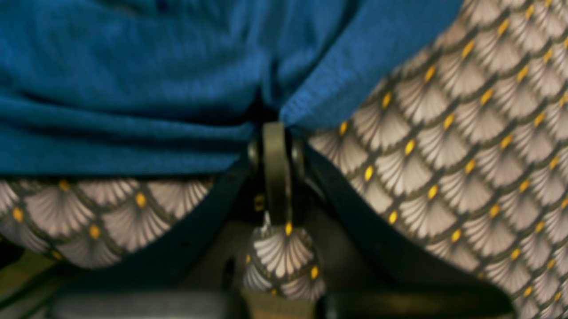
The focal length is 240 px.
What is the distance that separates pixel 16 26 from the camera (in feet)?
0.348

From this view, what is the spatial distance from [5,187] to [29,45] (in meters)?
0.070

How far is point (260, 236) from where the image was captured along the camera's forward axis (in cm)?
13.1

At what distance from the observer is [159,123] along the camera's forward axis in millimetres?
110

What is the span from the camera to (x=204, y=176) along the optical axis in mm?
124

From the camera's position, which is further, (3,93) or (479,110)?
(479,110)

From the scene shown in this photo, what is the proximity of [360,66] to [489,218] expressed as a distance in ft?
0.386

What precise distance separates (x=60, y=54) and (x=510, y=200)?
9.71 inches

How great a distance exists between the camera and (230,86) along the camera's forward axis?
11.2cm

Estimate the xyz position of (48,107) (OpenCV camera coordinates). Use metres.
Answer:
(-0.103, -0.023, 0.105)

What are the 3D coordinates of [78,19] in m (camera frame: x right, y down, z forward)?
(-0.092, -0.063, 0.107)

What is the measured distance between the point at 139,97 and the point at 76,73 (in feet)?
0.097

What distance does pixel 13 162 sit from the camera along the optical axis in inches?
4.21

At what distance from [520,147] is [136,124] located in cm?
20.9

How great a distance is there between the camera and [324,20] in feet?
0.383

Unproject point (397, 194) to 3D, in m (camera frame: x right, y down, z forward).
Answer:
(0.064, 0.019, 0.137)

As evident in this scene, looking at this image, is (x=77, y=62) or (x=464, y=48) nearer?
(x=77, y=62)

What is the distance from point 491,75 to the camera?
0.138 metres

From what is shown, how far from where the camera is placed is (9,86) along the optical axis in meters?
0.106

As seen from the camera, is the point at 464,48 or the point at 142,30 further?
the point at 464,48

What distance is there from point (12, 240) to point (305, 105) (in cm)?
16.1
